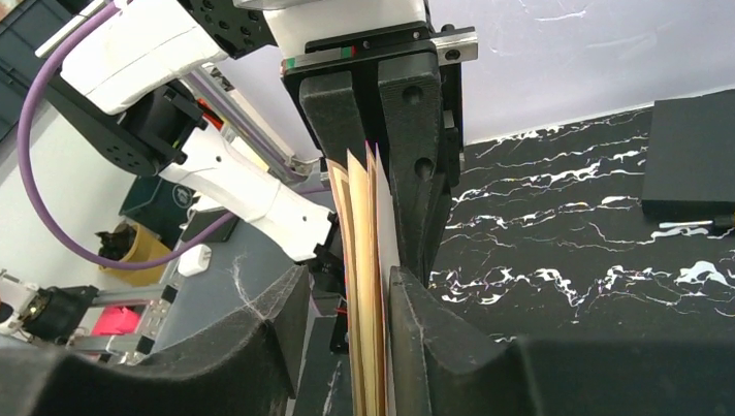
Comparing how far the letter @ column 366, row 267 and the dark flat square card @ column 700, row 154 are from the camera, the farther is the dark flat square card.
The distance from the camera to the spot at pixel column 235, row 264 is 86.3 centimeters.
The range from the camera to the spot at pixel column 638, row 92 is 63.7 centimeters.
